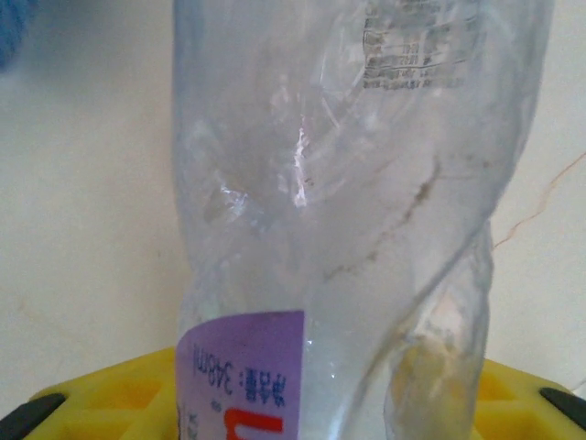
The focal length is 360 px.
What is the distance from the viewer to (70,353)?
10.2 centimetres

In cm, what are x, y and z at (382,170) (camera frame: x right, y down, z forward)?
(2.7, -1.5, 10.9)

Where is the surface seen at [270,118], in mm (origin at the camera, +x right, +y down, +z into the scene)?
(-7, -30, 107)

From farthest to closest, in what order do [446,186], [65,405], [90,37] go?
1. [446,186]
2. [90,37]
3. [65,405]

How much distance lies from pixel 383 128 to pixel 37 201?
99 mm

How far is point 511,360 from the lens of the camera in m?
0.125

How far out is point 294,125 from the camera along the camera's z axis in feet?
0.348

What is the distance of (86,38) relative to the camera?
0.090 metres

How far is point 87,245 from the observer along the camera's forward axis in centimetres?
9.8

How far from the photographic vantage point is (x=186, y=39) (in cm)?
9.9

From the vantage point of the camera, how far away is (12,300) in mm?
97

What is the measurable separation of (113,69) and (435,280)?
0.108 m

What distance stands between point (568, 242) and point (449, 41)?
7.8 centimetres

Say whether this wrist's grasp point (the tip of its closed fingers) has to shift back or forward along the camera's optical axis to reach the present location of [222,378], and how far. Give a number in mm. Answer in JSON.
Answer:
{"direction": "back", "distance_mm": 43}

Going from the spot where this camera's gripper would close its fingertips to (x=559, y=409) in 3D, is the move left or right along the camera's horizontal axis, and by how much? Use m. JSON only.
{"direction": "right", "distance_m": 0.041}

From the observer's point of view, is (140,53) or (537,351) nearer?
(140,53)

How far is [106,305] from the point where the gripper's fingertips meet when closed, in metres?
0.056

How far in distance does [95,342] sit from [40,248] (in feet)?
0.100

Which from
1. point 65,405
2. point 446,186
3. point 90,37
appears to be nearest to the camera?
point 65,405

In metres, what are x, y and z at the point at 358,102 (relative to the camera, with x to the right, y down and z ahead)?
(0.020, -0.035, 0.108)

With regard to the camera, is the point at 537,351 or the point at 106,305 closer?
the point at 106,305

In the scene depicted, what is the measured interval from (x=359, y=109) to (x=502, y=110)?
4.6 cm

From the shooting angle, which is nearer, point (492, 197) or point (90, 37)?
point (90, 37)

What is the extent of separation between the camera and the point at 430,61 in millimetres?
111

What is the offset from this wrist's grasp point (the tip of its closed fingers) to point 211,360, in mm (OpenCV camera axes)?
(-14, -14, -42)

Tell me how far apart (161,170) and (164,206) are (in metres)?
0.010

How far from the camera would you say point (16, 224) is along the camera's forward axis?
0.310 feet
